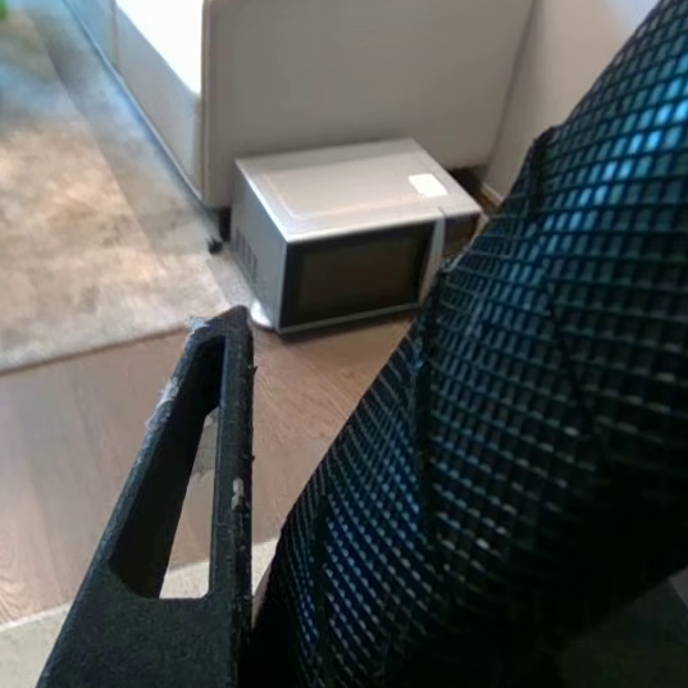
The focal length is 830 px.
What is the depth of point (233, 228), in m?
2.05
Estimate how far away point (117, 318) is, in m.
1.98
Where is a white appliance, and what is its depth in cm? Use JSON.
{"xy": [354, 215], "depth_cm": 178.5}
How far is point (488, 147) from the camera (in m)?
2.20
